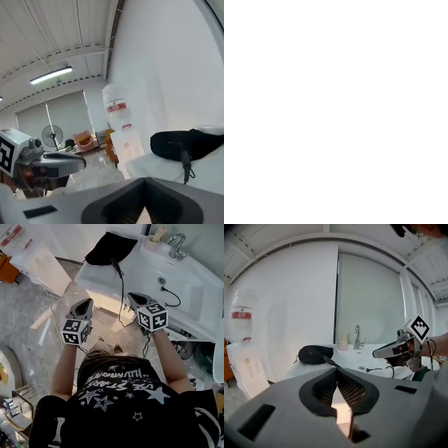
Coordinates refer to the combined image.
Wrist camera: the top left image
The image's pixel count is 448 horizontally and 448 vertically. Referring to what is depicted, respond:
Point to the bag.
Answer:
[187,142]

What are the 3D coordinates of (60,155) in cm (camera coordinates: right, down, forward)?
(-12.6, 9.6, 22.6)

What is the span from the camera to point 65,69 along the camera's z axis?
8.421 feet

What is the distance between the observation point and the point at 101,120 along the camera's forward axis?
3917mm

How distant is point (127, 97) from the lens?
101.8 centimetres

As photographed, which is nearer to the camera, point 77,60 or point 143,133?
point 143,133

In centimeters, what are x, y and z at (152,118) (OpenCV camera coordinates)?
(46.0, 6.6, 109.9)

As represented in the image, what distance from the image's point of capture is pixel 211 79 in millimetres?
344

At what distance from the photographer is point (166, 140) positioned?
1.206 ft

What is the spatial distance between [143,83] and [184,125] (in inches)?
28.78

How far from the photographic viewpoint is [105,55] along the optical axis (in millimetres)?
2633

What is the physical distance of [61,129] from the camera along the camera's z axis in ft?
12.981

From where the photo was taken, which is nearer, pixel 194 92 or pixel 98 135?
pixel 194 92

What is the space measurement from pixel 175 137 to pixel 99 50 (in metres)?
2.767

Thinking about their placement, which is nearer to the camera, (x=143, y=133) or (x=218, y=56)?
(x=218, y=56)

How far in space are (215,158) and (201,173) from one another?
11.0 centimetres

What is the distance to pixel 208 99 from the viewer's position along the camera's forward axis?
15.01 inches

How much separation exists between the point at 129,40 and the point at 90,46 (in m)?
1.456
